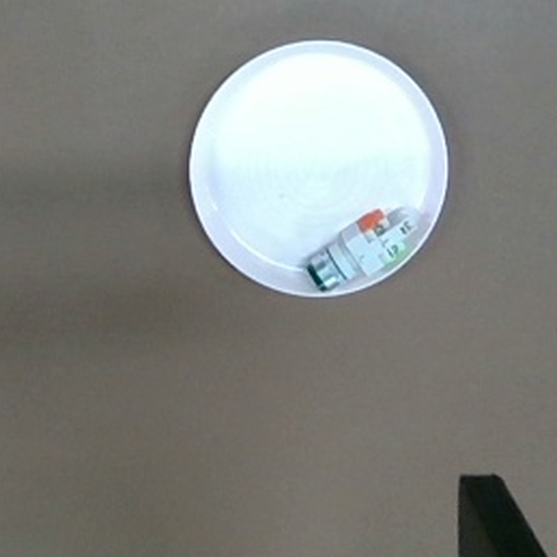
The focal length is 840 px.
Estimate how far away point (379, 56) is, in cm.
59.6
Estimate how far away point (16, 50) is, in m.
0.599
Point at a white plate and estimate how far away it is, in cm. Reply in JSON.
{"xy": [319, 134], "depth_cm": 60.6}
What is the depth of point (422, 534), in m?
0.663
